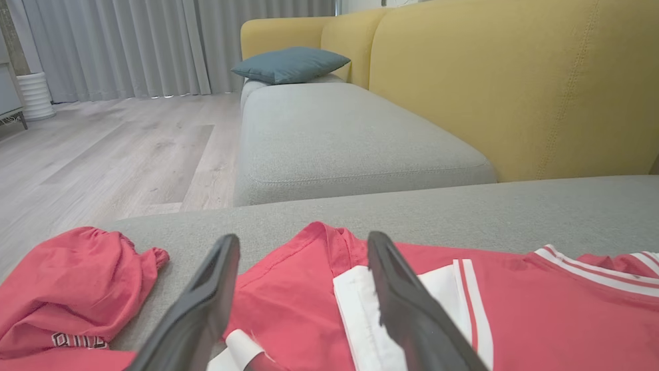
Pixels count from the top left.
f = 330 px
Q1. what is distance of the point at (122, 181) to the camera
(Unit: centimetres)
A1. Close to 143.6 cm.

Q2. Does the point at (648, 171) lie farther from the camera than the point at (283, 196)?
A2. yes

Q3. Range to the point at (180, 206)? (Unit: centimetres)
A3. Approximately 122.2 cm.

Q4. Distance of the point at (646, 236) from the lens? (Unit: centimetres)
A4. I'd say 37.5 cm.

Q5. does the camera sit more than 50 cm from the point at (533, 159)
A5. yes

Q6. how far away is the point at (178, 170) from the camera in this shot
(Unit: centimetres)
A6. That's 156.4 cm.

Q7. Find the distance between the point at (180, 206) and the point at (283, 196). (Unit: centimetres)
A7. Roughly 77.1 cm in a straight line.

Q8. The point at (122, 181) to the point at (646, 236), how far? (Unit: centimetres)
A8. That's roughly 169.3 cm.

